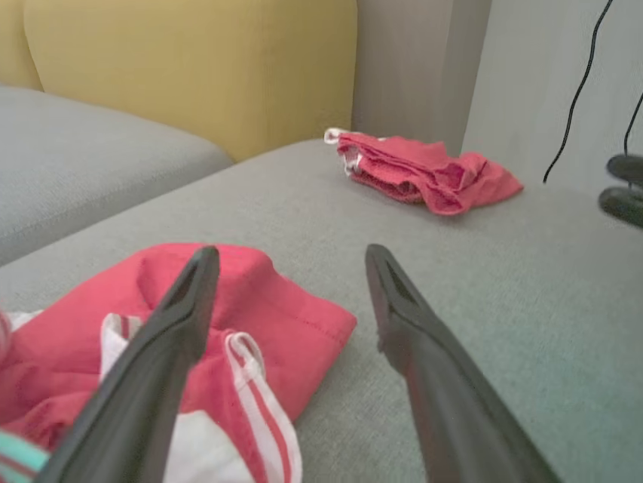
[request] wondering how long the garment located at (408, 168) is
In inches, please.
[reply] Roughly 7.2 inches
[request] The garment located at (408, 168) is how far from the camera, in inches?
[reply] Roughly 13.4 inches
